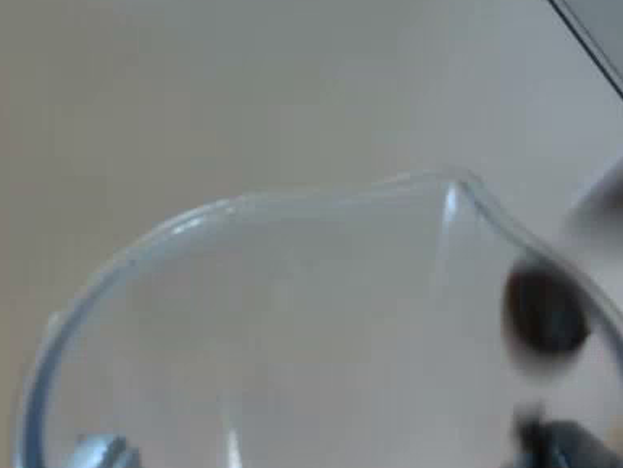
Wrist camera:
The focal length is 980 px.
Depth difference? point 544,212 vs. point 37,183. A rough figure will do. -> 119 mm
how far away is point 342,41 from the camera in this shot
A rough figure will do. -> 885 mm
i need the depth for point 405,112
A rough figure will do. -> 892 mm
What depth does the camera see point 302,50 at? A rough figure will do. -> 871 mm
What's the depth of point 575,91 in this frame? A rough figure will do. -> 901 mm
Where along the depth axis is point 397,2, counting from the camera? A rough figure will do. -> 901 mm
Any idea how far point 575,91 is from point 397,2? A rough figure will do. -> 180 mm
